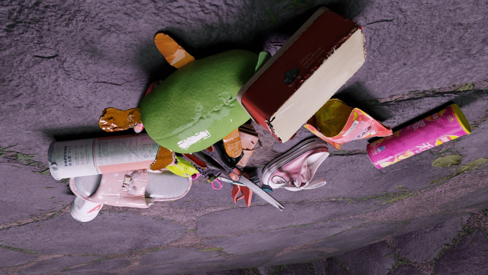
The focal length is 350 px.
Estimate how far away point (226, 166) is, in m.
0.59
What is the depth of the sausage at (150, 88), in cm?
57.5
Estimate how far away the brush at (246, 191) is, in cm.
94.7
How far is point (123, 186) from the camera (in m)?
0.73
